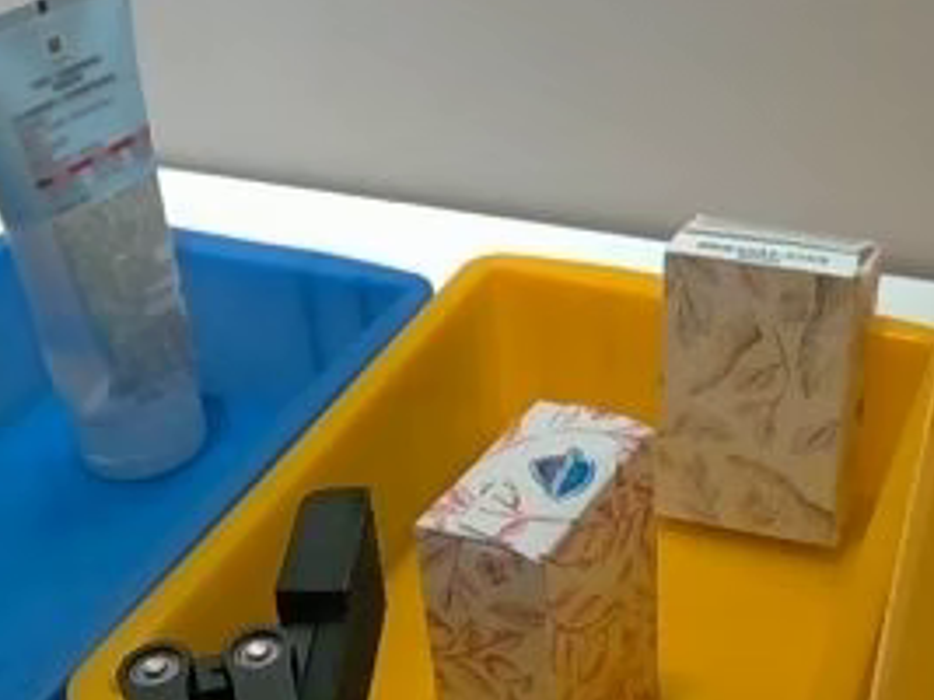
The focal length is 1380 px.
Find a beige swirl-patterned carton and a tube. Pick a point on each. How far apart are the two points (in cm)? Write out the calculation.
Beige swirl-patterned carton: pixel (536, 554), depth ≈ 31.7 cm
Tube: pixel (40, 75), depth ≈ 43.4 cm
Gap across the image ≈ 21.3 cm
Depth gap = 43.4 - 31.7 = 11.7 cm
Total distance = √(gap across the image² + depth gap²) = √(21.3² + 11.7²) = 24.3 cm
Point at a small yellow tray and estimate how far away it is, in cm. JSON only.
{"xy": [764, 624], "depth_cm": 44.1}
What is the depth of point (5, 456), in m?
0.519
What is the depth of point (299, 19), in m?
0.679
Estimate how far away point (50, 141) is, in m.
0.439
